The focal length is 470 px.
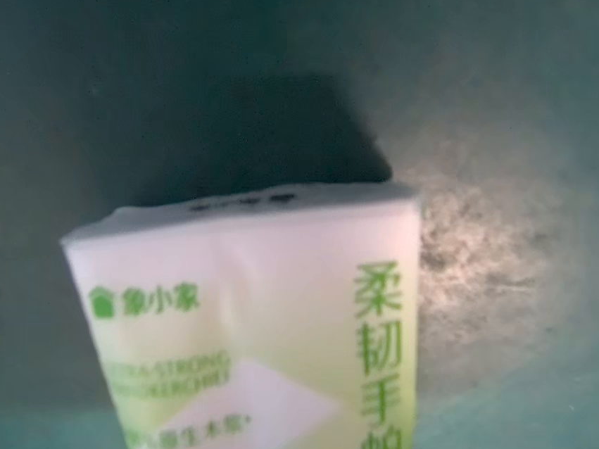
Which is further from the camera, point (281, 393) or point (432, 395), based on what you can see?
point (432, 395)

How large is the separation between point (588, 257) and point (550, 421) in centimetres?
4.2

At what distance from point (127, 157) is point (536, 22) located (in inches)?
3.02

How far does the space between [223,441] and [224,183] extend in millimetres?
42

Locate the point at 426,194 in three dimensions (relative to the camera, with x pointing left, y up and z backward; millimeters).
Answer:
(-25, 6, -93)

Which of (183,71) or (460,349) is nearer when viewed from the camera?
(183,71)

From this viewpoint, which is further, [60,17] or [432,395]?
[432,395]

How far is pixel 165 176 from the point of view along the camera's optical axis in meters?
0.089

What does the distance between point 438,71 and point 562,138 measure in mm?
27

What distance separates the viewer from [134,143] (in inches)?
3.40

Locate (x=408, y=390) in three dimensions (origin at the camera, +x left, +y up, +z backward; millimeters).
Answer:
(-18, -25, -79)

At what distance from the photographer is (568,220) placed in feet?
0.317

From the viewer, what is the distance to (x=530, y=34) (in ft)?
0.267

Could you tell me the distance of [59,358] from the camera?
0.105 m

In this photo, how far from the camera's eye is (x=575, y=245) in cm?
9.9

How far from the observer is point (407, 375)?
0.078 metres

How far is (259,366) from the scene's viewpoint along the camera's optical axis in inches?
2.87

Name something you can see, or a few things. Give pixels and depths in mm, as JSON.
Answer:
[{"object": "lime green-white tissue pack", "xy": [243, 365], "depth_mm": 73}]
